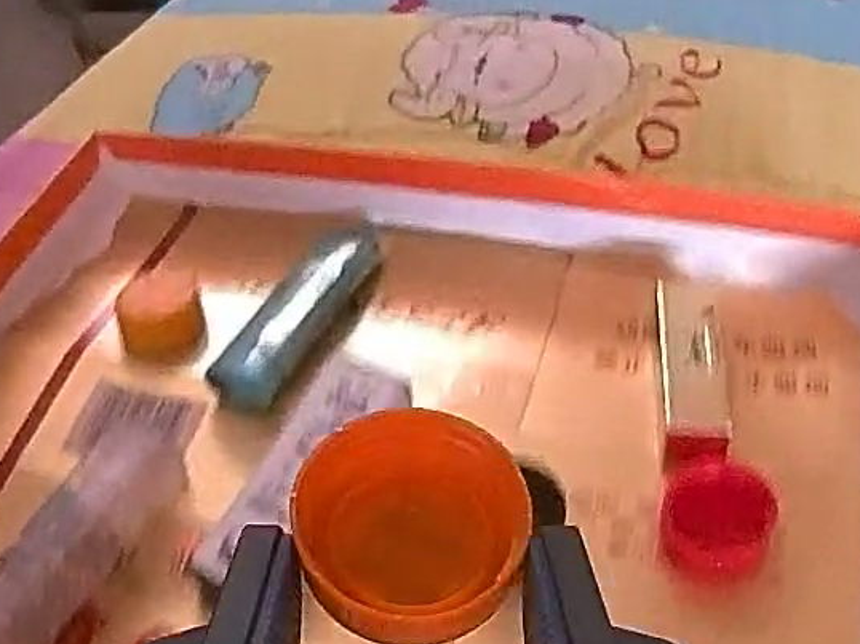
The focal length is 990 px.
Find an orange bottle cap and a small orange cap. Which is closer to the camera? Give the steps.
Orange bottle cap: pixel (411, 524), depth: about 12.1 cm
Small orange cap: pixel (163, 315), depth: about 30.6 cm
Depths: 12.1 < 30.6
Answer: orange bottle cap
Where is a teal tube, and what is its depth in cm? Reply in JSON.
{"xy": [296, 315], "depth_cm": 30.1}
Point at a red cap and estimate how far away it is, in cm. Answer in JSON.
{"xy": [715, 518], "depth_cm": 23.9}
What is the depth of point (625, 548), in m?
0.243
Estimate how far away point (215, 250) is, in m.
0.352
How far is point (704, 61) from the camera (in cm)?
42.7
